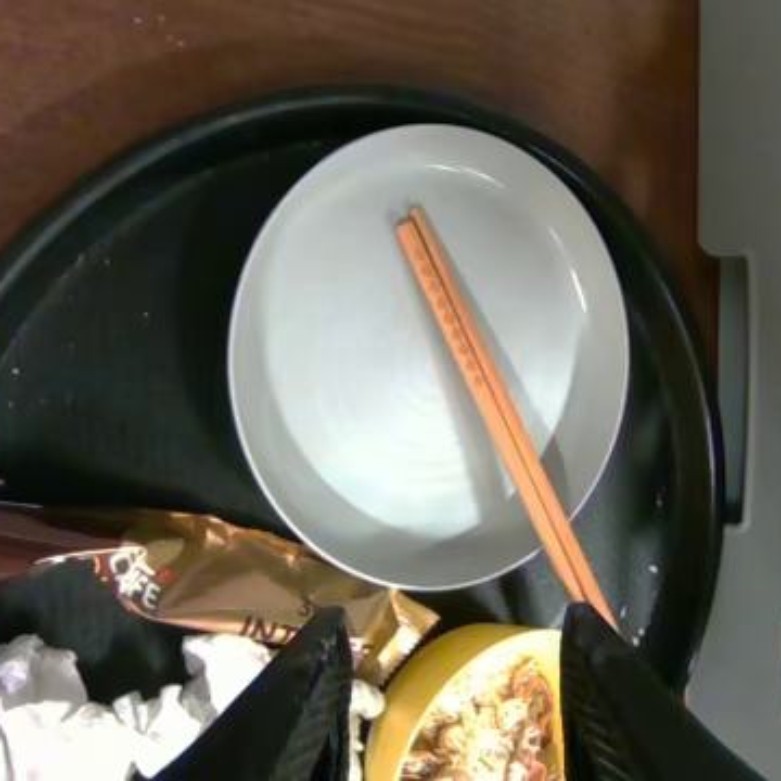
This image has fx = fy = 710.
TCP lateral offset to the yellow bowl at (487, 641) (centimetres)	1.0 to the right
distance from fingertips to the white plate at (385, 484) (centimetres)	19.9
end effector tip to the round black tray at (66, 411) distance (centimetres)	18.9
the yellow bowl forward distance from tips along the gripper's pointing direction (centimetres)	13.5
